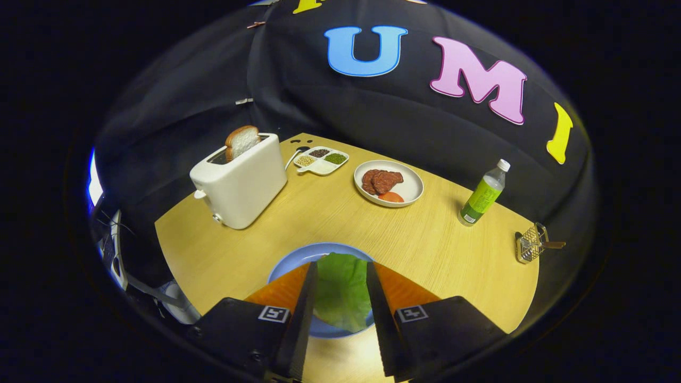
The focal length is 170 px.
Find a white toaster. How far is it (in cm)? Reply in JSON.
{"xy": [240, 184], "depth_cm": 29.7}
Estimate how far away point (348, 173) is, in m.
0.532
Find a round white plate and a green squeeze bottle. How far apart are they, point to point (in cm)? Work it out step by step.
Round white plate: at (410, 189), depth ≈ 47.8 cm
Green squeeze bottle: at (490, 186), depth ≈ 28.8 cm
Offset in the image plane ≈ 13.7 cm
Depth offset = 47.8 − 28.8 = 19.0 cm
Distance = √(offset in the image plane² + depth offset²) = √(13.7² + 19.0²) = 23.4 cm
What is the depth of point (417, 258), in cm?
31.5
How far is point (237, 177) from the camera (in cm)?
28.3
